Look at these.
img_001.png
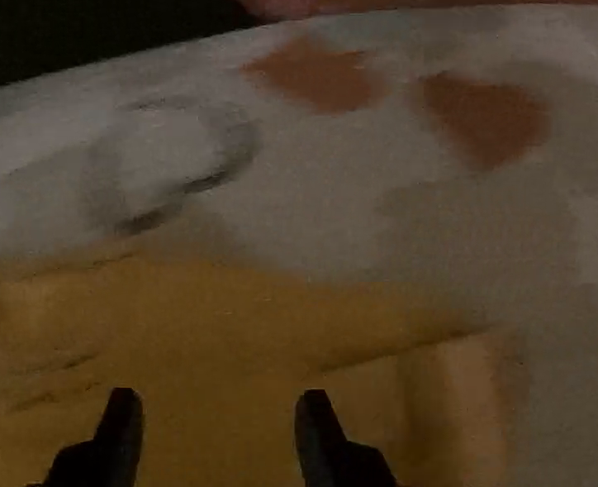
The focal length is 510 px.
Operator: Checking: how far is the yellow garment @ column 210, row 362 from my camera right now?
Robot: 0.218 m
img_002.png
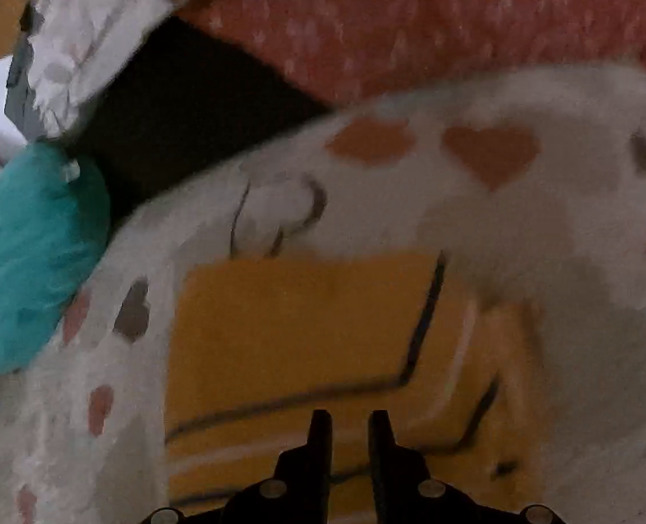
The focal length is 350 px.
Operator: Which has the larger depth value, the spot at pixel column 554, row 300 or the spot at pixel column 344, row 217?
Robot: the spot at pixel column 344, row 217
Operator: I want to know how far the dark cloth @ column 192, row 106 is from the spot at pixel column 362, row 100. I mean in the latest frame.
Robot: 0.214 m
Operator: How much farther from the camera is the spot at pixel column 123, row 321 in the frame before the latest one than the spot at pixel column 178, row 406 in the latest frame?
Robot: 0.047 m
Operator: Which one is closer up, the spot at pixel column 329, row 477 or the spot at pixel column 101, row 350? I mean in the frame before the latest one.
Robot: the spot at pixel column 329, row 477
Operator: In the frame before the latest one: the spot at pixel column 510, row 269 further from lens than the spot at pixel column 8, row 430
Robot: yes
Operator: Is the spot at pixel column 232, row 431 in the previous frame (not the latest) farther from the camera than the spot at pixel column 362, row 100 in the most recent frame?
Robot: no
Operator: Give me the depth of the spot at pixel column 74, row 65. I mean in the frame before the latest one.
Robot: 0.427 m
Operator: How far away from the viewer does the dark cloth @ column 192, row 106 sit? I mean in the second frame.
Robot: 0.409 m
